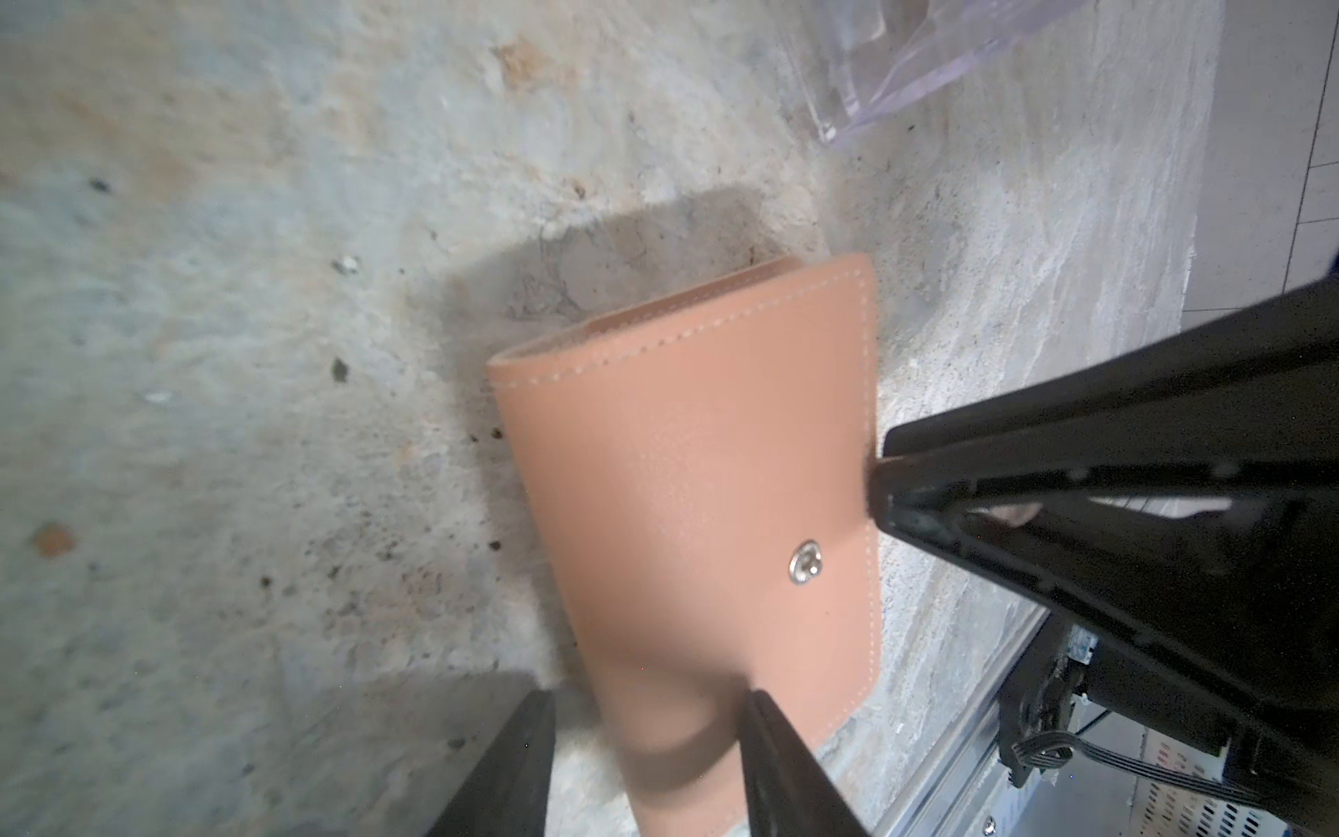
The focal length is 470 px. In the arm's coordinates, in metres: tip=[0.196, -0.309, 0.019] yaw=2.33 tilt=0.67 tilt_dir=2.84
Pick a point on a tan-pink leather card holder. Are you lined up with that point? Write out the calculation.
Tan-pink leather card holder: at (690, 413)
Going straight down, the gripper lands at: (641, 715)
Error right in the image: about 0.003 m
Error up in the image: about 0.057 m
Image right, in the arm's axes = (cos(yaw), sin(yaw)) = (cos(2.33), sin(2.33)) = (-0.688, 0.725)
Image up, in the arm's axes = (-sin(yaw), cos(yaw)) = (-0.725, -0.688)
Move = error right * image right + error up * image up = 0.003 * (-0.688, 0.725) + 0.057 * (-0.725, -0.688) = (-0.043, -0.037) m
Goal = tip + move = (0.196, -0.309) + (-0.043, -0.037) = (0.153, -0.346) m
Length of the move = sqrt((-0.043)^2 + (-0.037)^2) = 0.057 m
Lined up (within 0.02 m)? 0.057 >= 0.02, so no
